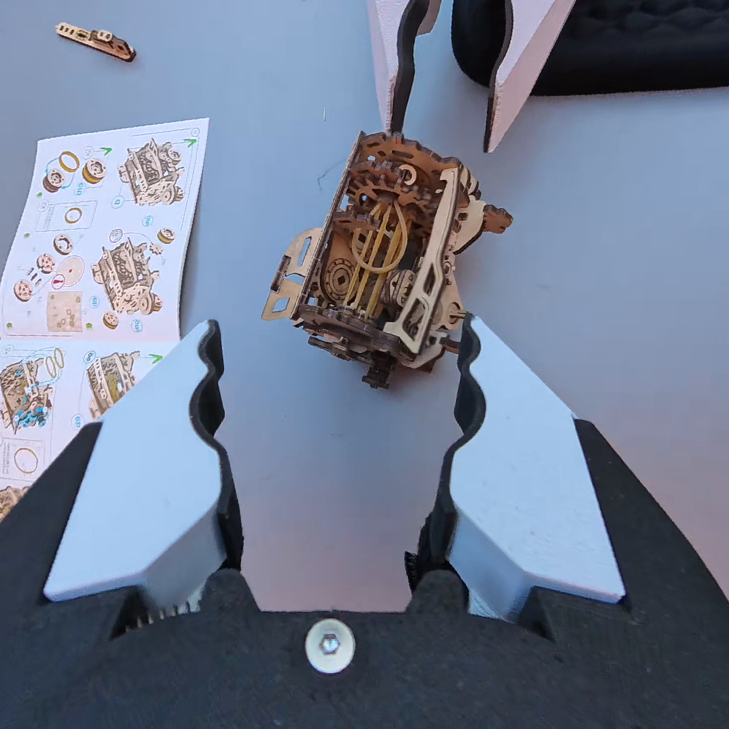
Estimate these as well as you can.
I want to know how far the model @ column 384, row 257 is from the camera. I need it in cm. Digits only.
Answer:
17.2
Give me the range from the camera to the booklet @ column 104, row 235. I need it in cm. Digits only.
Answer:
26.5
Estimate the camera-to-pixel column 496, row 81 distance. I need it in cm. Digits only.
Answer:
15.5
